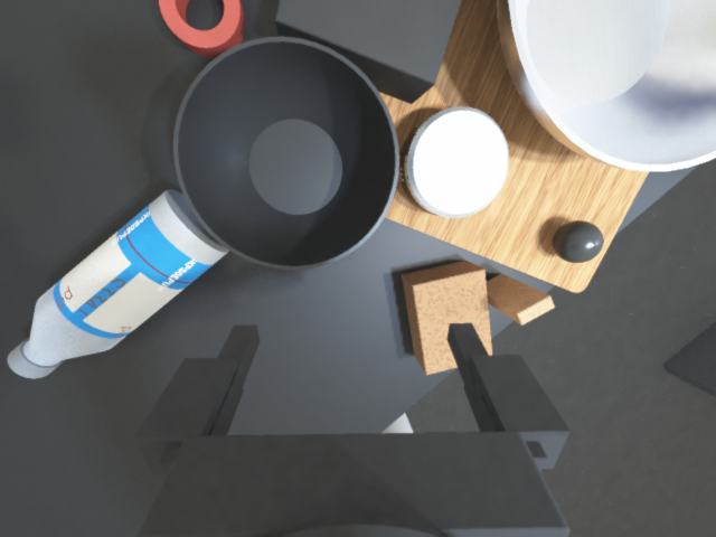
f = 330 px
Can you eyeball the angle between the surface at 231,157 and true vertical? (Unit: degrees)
roughly 43 deg
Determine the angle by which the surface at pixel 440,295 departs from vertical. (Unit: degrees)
roughly 90 deg
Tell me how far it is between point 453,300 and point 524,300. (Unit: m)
roughly 0.056 m
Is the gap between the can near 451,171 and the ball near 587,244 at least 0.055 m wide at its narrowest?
yes
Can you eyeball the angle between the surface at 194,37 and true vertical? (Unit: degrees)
roughly 89 deg
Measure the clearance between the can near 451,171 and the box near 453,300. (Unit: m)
roughly 0.048 m
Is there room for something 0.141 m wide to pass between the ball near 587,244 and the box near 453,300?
no
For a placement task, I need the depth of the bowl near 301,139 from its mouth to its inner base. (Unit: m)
roughly 0.066 m
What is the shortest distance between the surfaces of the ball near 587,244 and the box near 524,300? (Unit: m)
roughly 0.047 m
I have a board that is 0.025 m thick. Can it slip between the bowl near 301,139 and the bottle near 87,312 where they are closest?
no
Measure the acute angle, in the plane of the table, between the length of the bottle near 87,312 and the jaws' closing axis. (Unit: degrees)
roughly 38 deg
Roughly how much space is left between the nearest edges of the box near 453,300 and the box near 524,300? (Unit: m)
roughly 0.006 m
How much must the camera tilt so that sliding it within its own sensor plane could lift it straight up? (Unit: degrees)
roughly 74 deg
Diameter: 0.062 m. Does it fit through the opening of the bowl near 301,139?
yes
